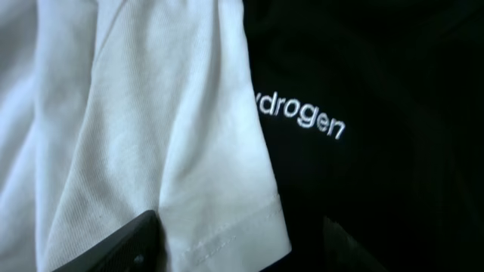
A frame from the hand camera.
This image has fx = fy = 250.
<question>How far forward, along the gripper's axis, is the fabric at <367, 67> from the tips of the jaws in centimeters?</question>
<answer>around 5.3 centimeters</answer>
<question>How far forward, along the gripper's axis, is the white cloth at <138, 140> from the tips of the jaws in centimeters?</question>
<answer>around 2.2 centimeters</answer>
<question>Say the move that gets the fingers lined up with the white cloth at <138, 140>. Answer in centimeters.</question>
<answer>left by 4.3 centimeters, then up by 2.4 centimeters</answer>
